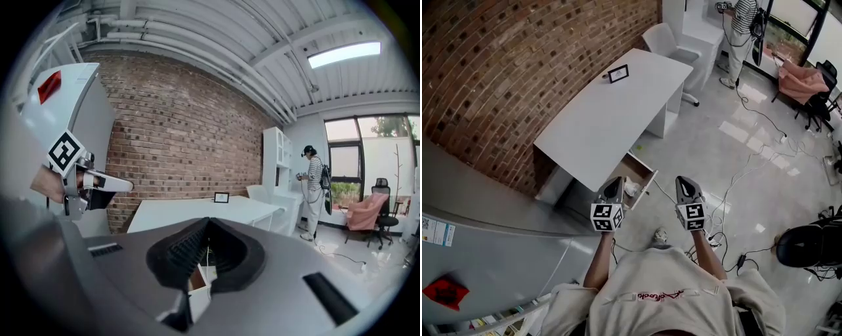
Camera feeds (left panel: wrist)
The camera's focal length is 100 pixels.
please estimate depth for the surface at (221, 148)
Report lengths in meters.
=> I'd estimate 1.230 m.
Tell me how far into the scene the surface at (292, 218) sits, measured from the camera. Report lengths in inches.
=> Estimated at 45.8 in.
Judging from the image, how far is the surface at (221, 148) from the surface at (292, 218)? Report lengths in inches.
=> I'd say 60.1 in.
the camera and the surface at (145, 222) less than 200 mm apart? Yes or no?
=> No
